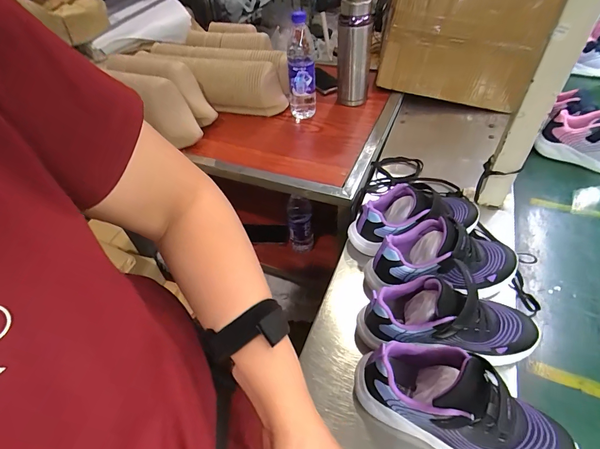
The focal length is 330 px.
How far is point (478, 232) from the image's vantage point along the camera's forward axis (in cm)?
57.7

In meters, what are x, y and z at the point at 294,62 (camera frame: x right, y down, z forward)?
(-0.014, -0.372, 0.769)

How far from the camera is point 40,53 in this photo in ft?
0.582

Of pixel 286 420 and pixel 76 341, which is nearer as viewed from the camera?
pixel 76 341

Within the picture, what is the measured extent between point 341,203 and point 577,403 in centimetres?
43.7

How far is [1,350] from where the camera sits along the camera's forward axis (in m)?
0.137

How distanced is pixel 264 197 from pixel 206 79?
347 mm

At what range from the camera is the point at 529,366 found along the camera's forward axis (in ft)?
1.516

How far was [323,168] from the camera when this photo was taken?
0.713 meters

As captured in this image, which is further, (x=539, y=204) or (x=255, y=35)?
(x=255, y=35)

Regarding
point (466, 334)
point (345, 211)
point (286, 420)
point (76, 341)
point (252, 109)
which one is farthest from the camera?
point (252, 109)

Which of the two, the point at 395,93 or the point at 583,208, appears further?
the point at 395,93

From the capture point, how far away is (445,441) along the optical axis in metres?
0.351

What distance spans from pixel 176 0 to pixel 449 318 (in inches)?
81.94

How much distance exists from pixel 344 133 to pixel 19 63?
690 millimetres

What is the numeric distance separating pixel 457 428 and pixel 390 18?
85.2cm

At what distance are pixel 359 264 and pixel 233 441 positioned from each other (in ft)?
1.163

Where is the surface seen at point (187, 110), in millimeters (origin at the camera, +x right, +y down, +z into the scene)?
(-262, -266, 779)

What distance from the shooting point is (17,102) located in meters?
0.165

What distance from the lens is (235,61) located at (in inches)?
32.41

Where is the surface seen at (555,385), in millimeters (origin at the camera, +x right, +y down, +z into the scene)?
(340, 214, 444)

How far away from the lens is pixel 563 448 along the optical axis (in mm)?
334

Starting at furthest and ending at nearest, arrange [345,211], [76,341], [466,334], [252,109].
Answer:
[252,109] > [345,211] > [466,334] > [76,341]
